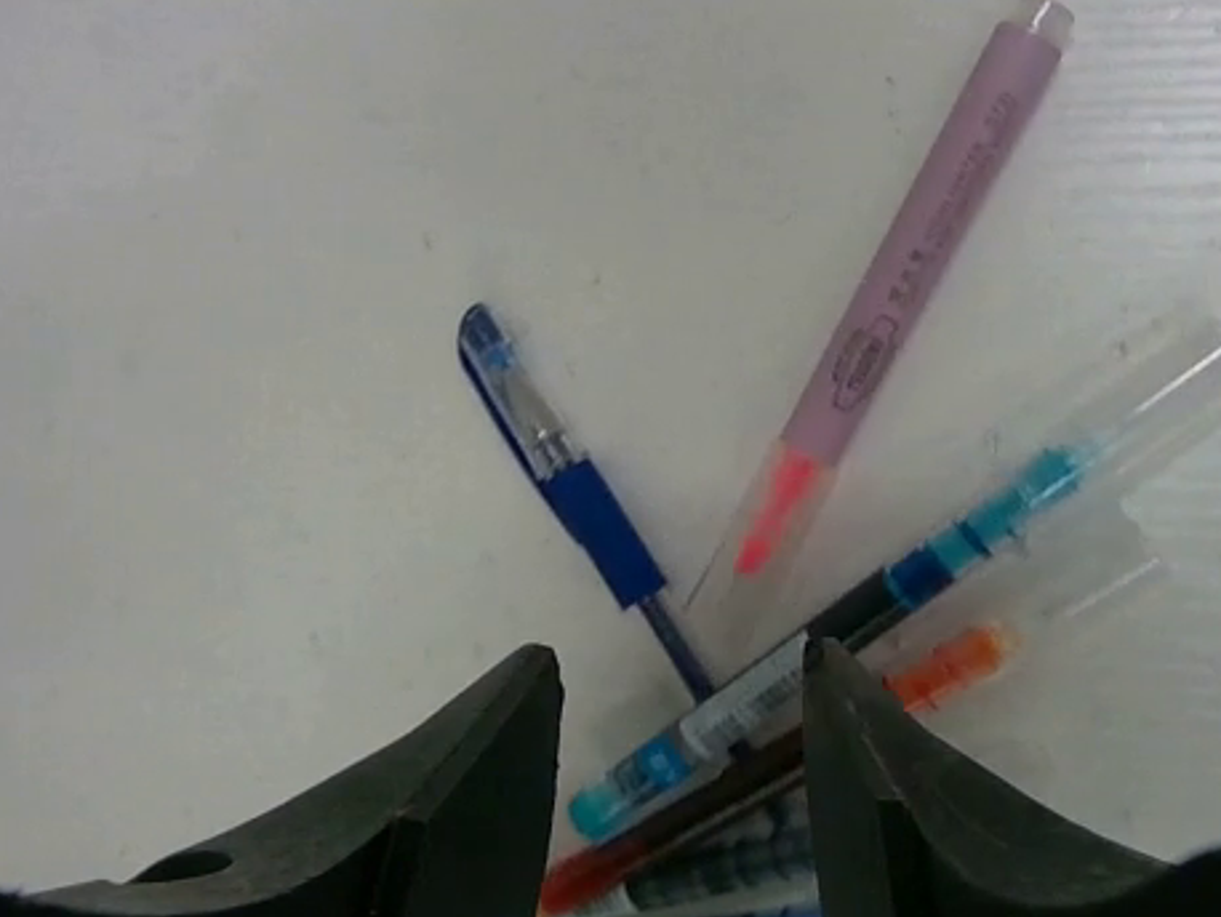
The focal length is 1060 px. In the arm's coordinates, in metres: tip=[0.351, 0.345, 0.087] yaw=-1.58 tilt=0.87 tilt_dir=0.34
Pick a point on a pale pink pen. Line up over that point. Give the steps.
Pale pink pen: at (1006, 86)
Going straight down, the gripper lands at: (784, 615)
Error right in the image ≈ 0.039 m
Error up in the image ≈ 0.088 m
Image right, in the arm's axes = (cos(yaw), sin(yaw)) = (cos(-1.58), sin(-1.58)) = (-0.009, -1.000)
Image up, in the arm's axes = (-sin(yaw), cos(yaw)) = (1.000, -0.009)
Move = error right * image right + error up * image up = 0.039 * (-0.009, -1.000) + 0.088 * (1.000, -0.009) = (0.088, -0.040) m
Target = tip + move = (0.351, 0.345) + (0.088, -0.040) = (0.439, 0.305) m
Length of the move = sqrt(0.088^2 + (-0.040)^2) = 0.097 m
Lined up before the move (within 0.02 m)? 0.097 >= 0.02, so no
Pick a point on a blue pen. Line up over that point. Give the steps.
Blue pen: at (571, 486)
Going straight down, the gripper lands at: (784, 615)
Error right in the image ≈ -0.038 m
Error up in the image ≈ 0.024 m
Image right, in the arm's axes = (cos(yaw), sin(yaw)) = (cos(-1.58), sin(-1.58)) = (-0.009, -1.000)
Image up, in the arm's axes = (-sin(yaw), cos(yaw)) = (1.000, -0.009)
Move = error right * image right + error up * image up = -0.038 * (-0.009, -1.000) + 0.024 * (1.000, -0.009) = (0.024, 0.038) m
Target = tip + move = (0.351, 0.345) + (0.024, 0.038) = (0.375, 0.383) m
Length of the move = sqrt(0.024^2 + 0.038^2) = 0.045 m
Lined up before the move (within 0.02 m)? 0.045 >= 0.02, so no
